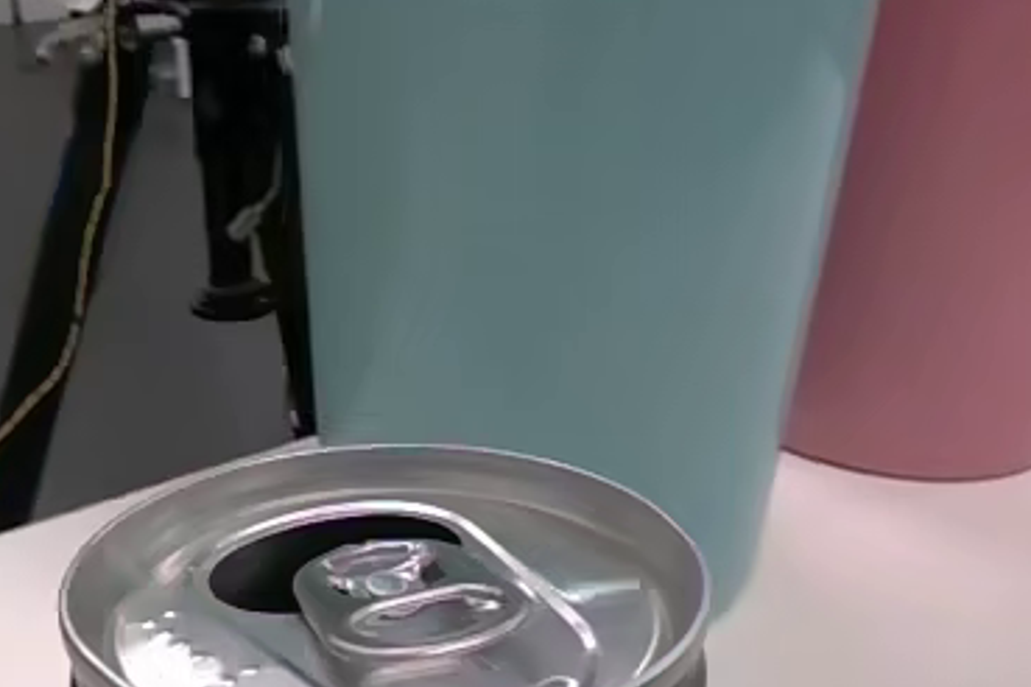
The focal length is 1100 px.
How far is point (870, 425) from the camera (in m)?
0.41
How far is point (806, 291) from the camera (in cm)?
29.4
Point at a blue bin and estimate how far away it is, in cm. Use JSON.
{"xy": [585, 129], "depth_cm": 23.8}
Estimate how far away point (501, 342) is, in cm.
27.0
